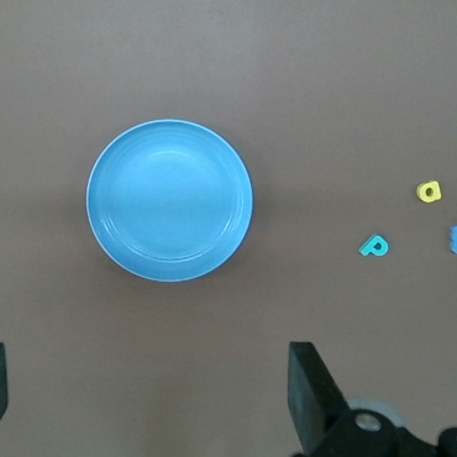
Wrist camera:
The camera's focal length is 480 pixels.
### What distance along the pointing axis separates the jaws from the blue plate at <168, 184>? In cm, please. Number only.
42.5

